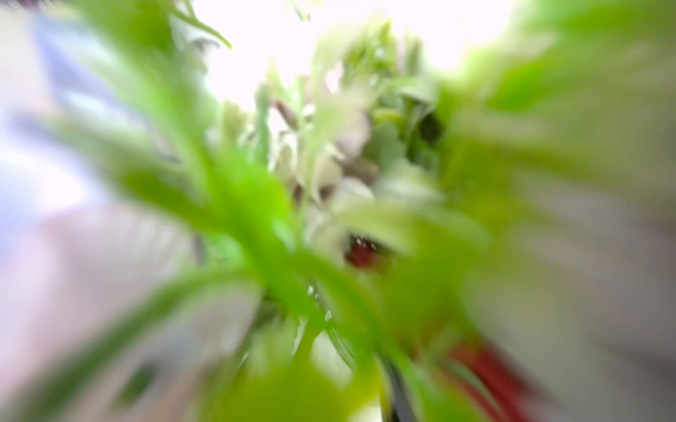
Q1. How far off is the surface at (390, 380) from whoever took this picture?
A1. About 8.3 cm

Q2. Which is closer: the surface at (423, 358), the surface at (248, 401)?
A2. The surface at (248, 401)

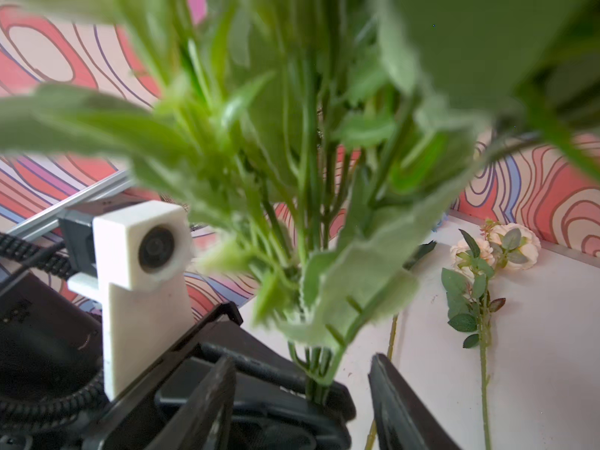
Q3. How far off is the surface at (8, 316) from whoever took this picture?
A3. About 13.4 cm

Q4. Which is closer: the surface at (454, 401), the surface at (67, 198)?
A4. The surface at (454, 401)

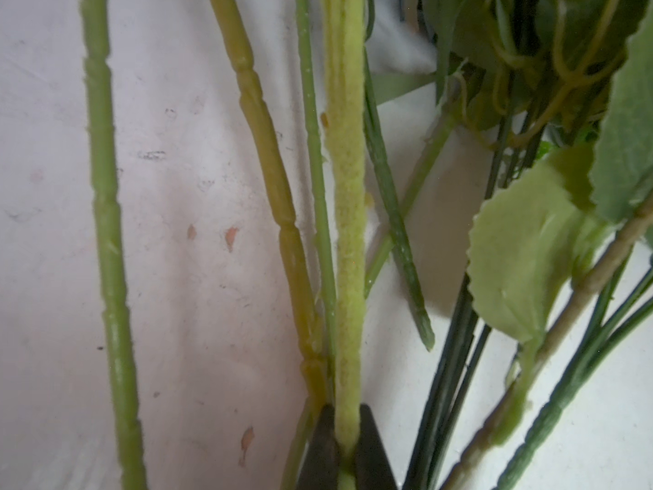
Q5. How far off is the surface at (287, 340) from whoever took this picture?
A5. About 10.9 cm

